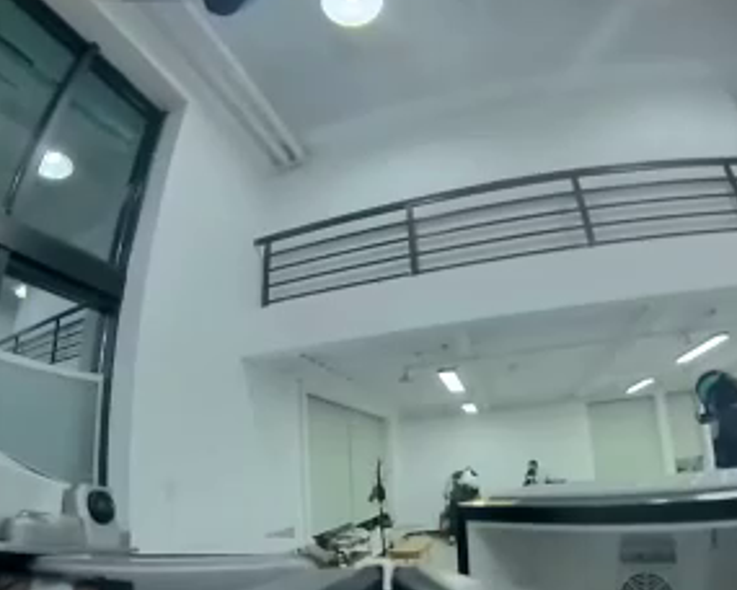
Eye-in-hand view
(1) How far is point column 528, row 32 from me, looking through this camera? Give it in feet. Tell me briefly.
Solution: About 11.6 feet from the camera.
(2) Which object, point column 252, row 236 or the fridge at column 650, row 580, has more distance to the camera? Tell me briefly.
Solution: Probably point column 252, row 236.
(3) How far from the camera would you say point column 275, row 229 is? Give it in feet. Answer in a sentence.
Solution: I'd estimate 14.4 feet.
(4) Tell me the distance from the camera to point column 404, row 182. Give it in feet. Tell me briefly.
Solution: Roughly 13.3 feet.
(5) From the camera's point of view, how much farther is point column 544, row 436 than point column 676, row 213? Give it in feet. Tell me briefly.
Solution: Just about 12.3 feet.
(6) I want to know how far the fridge at column 650, row 580 is from point column 96, row 241. Give it in feet. Tell me briefly.
Solution: Roughly 11.5 feet in a straight line.
